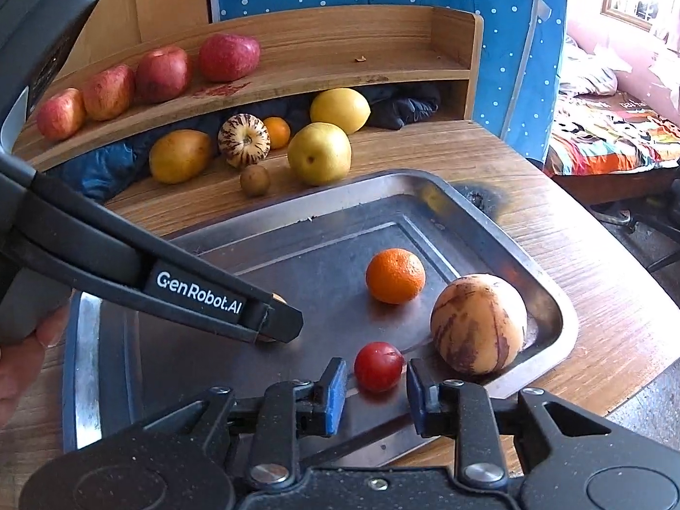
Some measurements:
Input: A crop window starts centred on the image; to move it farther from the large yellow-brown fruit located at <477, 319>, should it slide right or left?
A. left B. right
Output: A.
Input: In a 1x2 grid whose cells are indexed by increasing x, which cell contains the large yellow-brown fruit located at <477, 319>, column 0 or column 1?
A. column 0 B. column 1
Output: B.
